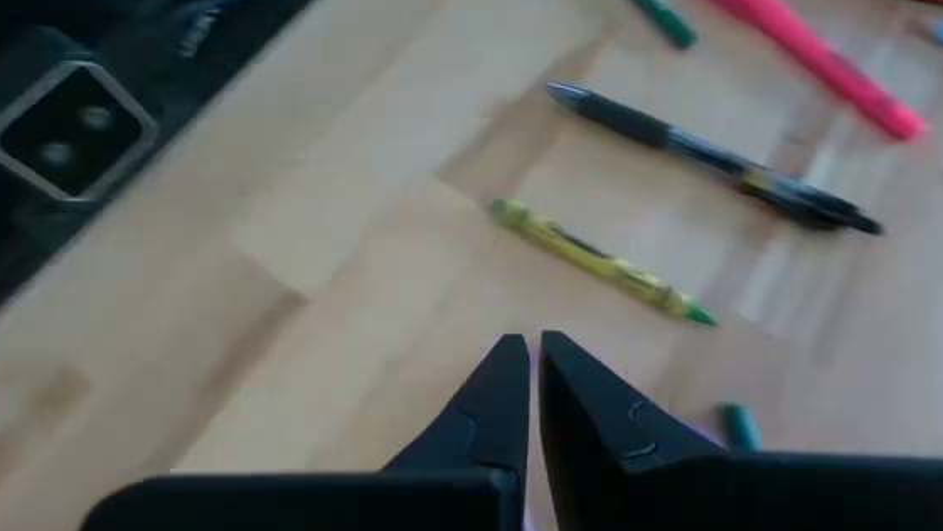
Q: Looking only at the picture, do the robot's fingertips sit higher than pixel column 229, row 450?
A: yep
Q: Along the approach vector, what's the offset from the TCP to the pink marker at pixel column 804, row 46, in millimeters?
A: 160 millimeters
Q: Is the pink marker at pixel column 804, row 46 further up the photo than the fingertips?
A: yep
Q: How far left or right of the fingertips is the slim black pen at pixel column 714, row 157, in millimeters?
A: 85 millimeters to the right
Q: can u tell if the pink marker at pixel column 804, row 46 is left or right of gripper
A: right
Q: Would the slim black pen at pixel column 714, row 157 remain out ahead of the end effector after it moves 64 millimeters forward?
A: yep
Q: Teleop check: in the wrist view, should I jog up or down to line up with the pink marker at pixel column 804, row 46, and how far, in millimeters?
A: 62 millimeters up
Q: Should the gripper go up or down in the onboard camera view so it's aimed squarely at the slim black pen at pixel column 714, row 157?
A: up
